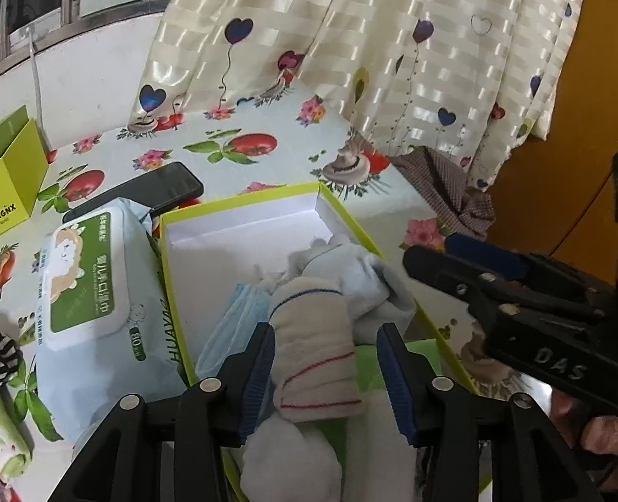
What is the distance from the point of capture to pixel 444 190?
1.751 feet

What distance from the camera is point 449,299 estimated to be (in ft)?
0.763

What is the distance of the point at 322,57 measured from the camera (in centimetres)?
41.2

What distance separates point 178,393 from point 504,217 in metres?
0.971

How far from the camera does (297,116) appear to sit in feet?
1.296

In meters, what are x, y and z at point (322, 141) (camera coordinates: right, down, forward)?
(0.016, -0.146, 0.358)

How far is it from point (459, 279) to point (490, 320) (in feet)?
0.113

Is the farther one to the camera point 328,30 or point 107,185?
point 328,30

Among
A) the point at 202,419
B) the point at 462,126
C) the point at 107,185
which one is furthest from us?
the point at 462,126

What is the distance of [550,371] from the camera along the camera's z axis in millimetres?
63

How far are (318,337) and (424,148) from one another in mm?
563

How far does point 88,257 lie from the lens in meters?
0.134

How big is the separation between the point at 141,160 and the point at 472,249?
391mm

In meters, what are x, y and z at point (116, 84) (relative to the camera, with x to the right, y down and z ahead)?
(-0.316, -0.271, 0.317)

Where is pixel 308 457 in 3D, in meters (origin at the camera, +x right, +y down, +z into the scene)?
(-0.001, 0.087, 0.096)

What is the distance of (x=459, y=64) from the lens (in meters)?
0.468

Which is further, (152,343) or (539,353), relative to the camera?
(152,343)

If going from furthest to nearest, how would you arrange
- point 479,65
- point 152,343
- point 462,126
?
1. point 462,126
2. point 479,65
3. point 152,343

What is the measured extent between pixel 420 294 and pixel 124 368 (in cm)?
23.0

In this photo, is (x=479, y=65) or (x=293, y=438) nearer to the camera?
(x=293, y=438)

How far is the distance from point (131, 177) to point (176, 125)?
0.154 meters

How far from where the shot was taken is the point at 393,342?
3.85 inches

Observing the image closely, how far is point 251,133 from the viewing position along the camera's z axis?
39.3 centimetres
